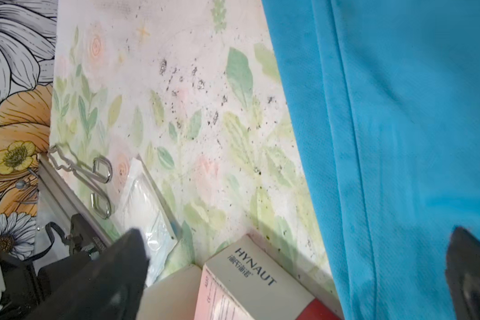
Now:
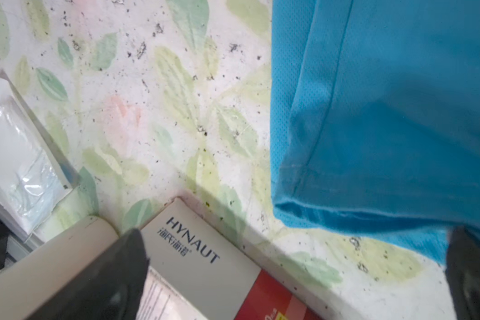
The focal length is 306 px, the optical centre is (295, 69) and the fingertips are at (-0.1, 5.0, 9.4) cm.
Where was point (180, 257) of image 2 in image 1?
[244, 278]
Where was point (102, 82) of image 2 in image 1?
[194, 148]
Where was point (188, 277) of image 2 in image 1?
[249, 294]
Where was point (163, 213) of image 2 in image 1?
[233, 245]
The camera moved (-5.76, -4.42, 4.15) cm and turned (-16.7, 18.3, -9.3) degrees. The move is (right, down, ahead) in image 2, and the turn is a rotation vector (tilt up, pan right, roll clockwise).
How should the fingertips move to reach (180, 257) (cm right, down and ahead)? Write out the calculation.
Same point in image 1: (244, 278)
Lens distortion: small
Without the rotation = (244, 278) rotated by (16.7, -18.3, 9.3) degrees = (123, 164)
Disparity in y = 164 - 257 = -93 px
Pixels from centre = 164 - 69 = 95 px
Depth = (focal length * move down - pixels from centre * move ahead) / disparity = (306 * (-4.42) - 95 * 4.15) / (-93) = (-1352.52 - 394.25) / (-93) = -1746.77 / (-93) = 18.8 cm
Right of the camera ~ -7.0 cm
Down from the camera ~ 10.8 cm
Offset = (right, down, depth) - fingertips = (-7.0, 10.8, 18.8) - (-0.1, 5.0, 9.4) = (-6.9, 5.8, 9.4) cm
Between the fingers? no
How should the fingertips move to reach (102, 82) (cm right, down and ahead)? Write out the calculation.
Same point in image 1: (194, 148)
Lens distortion: small, but non-square pixels can throw off triangulation
Estimated depth ~ 22.4 cm
Right of the camera = (x - centre x) * depth / focal length = (102 - 295) * 22.4 / 306 = -14.1 cm
Down from the camera = (y - centre y) * depth / focal length = (82 - 69) * 22.4 / 306 = 1.0 cm
Offset = (right, down, depth) - fingertips = (-14.1, 1.0, 22.4) - (-0.1, 5.0, 9.4) = (-14.0, -4.0, 13.0) cm
Between the fingers? no
